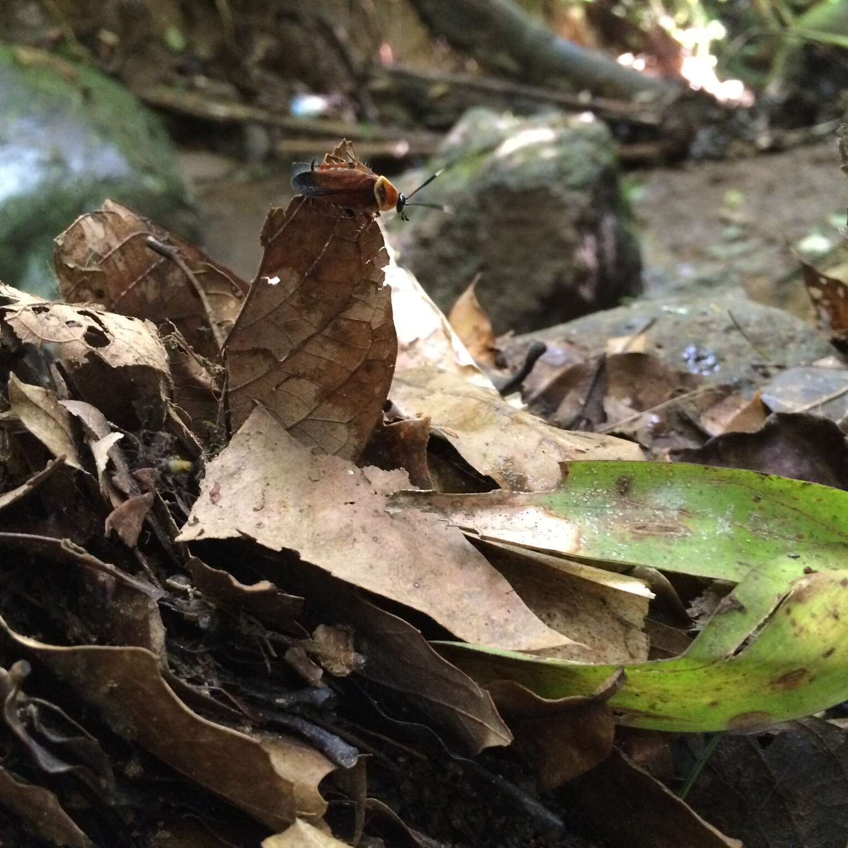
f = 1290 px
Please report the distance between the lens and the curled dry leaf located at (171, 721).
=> about 193 millimeters
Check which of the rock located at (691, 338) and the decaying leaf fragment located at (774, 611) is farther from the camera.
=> the rock
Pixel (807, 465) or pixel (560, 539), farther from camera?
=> pixel (807, 465)
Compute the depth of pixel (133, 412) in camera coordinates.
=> about 243 millimeters
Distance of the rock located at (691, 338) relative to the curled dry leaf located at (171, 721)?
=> about 227 millimeters
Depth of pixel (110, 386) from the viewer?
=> about 241 millimeters
